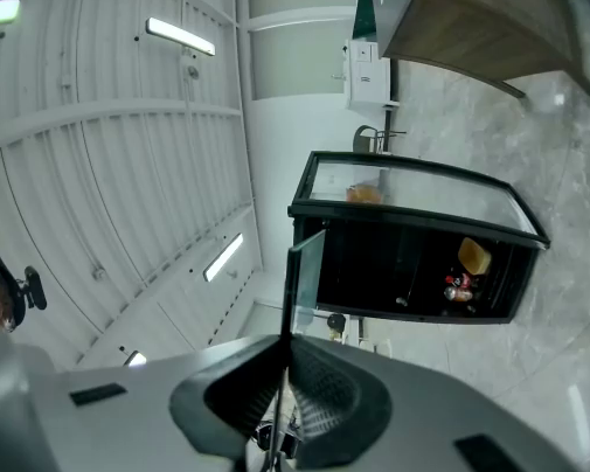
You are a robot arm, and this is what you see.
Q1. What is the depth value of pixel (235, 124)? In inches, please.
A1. 119.7

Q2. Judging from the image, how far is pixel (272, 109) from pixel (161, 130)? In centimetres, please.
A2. 207.0

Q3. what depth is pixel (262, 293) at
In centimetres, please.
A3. 408.6

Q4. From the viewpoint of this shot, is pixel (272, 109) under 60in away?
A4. No.

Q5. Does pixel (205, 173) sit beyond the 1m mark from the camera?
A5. Yes.

